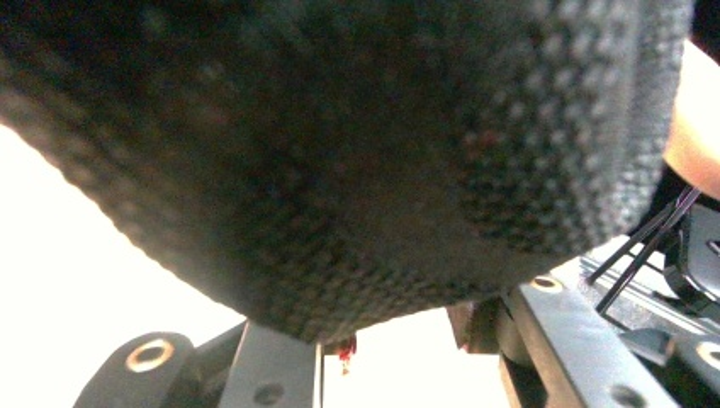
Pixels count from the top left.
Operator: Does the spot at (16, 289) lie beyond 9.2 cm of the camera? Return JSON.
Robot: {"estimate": true}
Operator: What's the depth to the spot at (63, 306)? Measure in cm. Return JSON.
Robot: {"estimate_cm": 20.7}
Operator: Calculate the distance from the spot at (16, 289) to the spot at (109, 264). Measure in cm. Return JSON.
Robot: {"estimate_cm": 4.5}
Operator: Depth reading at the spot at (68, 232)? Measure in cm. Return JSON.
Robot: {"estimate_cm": 24.1}
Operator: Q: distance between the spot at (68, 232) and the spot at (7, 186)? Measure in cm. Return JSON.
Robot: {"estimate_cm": 6.6}
